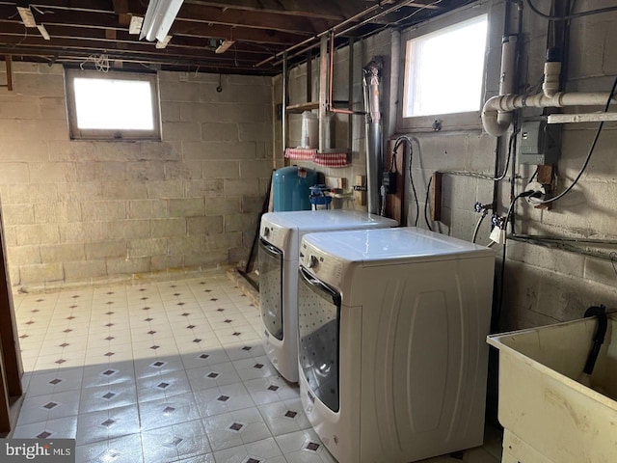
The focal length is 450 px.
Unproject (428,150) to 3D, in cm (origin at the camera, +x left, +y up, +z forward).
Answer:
(-74, 50, 281)

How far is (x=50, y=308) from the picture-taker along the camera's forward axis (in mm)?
4273

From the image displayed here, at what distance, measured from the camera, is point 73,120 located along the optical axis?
4688 mm

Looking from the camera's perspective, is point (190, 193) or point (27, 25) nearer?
point (27, 25)

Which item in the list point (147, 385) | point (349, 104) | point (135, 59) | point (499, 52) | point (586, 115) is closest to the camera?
point (586, 115)

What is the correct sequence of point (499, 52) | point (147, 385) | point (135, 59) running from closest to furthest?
point (499, 52) → point (147, 385) → point (135, 59)

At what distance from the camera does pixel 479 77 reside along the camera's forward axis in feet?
8.08

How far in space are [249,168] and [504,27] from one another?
3.62 metres

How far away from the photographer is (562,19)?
185cm

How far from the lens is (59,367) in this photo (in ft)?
10.2

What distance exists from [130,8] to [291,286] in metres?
1.99

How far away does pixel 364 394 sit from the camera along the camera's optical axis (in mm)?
1980

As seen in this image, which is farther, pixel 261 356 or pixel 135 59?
pixel 135 59

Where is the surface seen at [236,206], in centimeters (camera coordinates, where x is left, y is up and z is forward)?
(86, 29, 542)

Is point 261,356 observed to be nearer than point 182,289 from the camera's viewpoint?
Yes

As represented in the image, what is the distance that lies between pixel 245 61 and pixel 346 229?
2.78m

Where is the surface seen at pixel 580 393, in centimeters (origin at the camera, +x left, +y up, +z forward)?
(-74, -44, 122)

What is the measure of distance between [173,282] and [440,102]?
3.59 metres

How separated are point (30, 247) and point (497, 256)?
176 inches

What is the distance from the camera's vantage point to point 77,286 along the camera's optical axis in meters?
4.88

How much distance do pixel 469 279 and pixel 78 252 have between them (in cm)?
423

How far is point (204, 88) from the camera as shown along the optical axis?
5074 millimetres

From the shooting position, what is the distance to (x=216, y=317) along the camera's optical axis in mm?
4035
